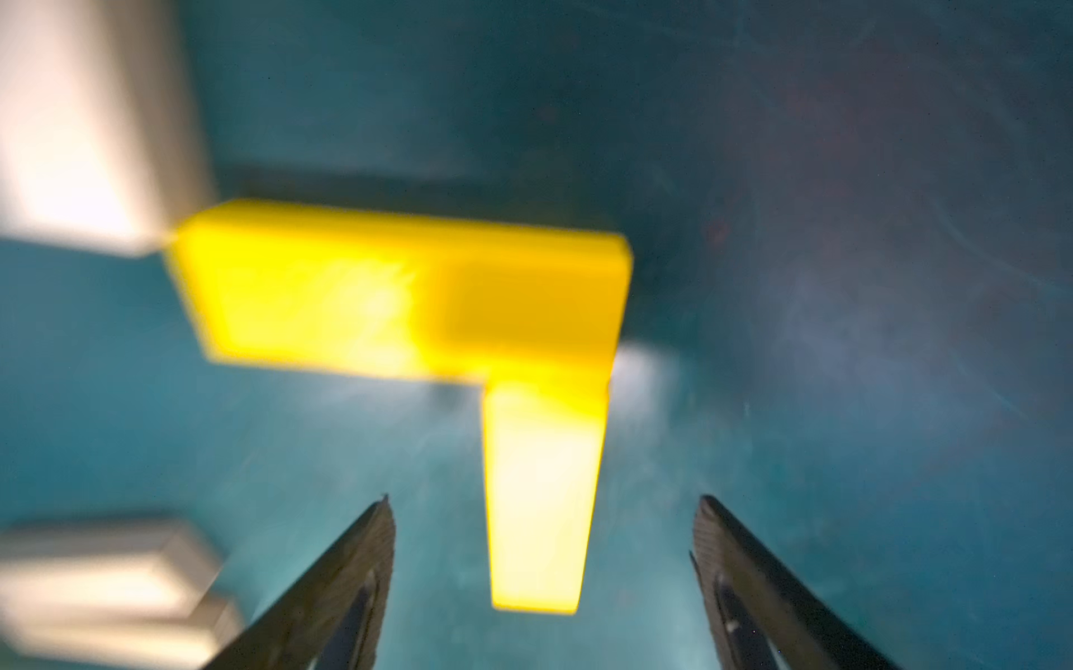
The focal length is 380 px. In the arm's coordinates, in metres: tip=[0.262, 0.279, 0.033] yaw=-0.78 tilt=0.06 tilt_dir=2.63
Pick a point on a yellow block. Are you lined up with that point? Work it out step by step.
Yellow block: pixel (400, 296)
Going straight down, the gripper lands at: (539, 500)
Offset right in the picture ≈ -0.031 m
Offset up in the picture ≈ 0.057 m
Picture right, in the arm's axes = (cos(yaw), sin(yaw)) = (cos(-0.78), sin(-0.78)) = (0.711, -0.703)
Picture up, in the arm's axes = (-sin(yaw), cos(yaw)) = (0.703, 0.711)
Move = offset right * picture right + offset up * picture up = -0.031 * (0.711, -0.703) + 0.057 * (0.703, 0.711) = (0.018, 0.062) m
New position = tip + move = (0.262, 0.279) + (0.018, 0.062) = (0.280, 0.341) m
Distance to move = sqrt(0.018^2 + 0.062^2) = 0.065 m
Lined up (within 0.02 m)? 0.065 >= 0.02, so no
